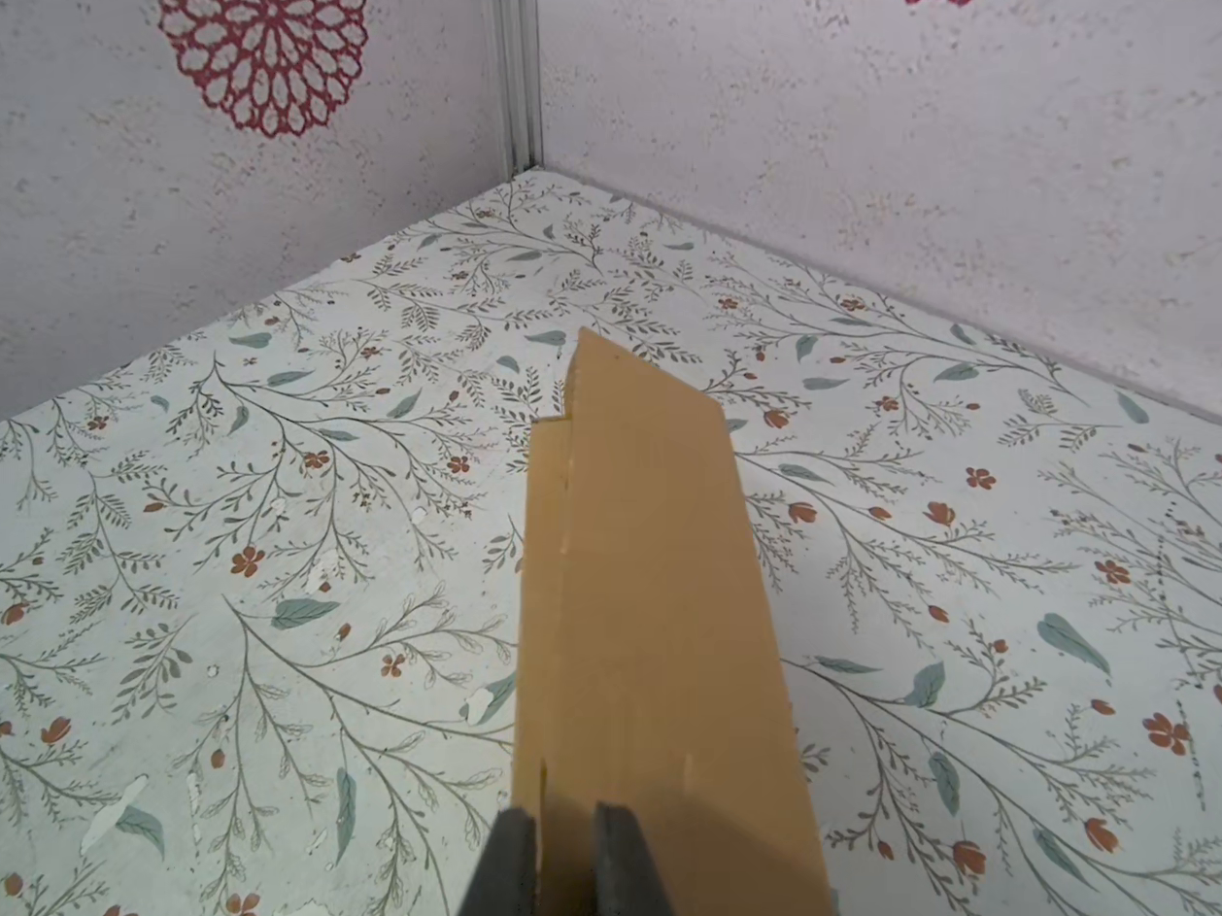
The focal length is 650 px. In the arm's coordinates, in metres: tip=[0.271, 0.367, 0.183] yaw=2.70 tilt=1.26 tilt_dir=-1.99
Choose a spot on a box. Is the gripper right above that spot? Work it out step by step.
Box: at (655, 720)
Where the gripper would land: (571, 852)
Offset right in the picture ≈ 0.015 m
Offset up in the picture ≈ 0.027 m
Picture right, in the arm's axes = (cos(yaw), sin(yaw)) = (cos(2.70), sin(2.70)) = (-0.904, 0.427)
Picture up, in the arm's axes = (-sin(yaw), cos(yaw)) = (-0.427, -0.904)
Move = offset right × picture right + offset up × picture up = 0.015 × (-0.904, 0.427) + 0.027 × (-0.427, -0.904) = (-0.025, -0.018) m
Target = tip + move = (0.271, 0.367) + (-0.025, -0.018) = (0.246, 0.349) m
Length of the move = √((-0.025)² + (-0.018)²) = 0.031 m
Lined up (within 0.02 m)? 0.031 ≥ 0.02, so no
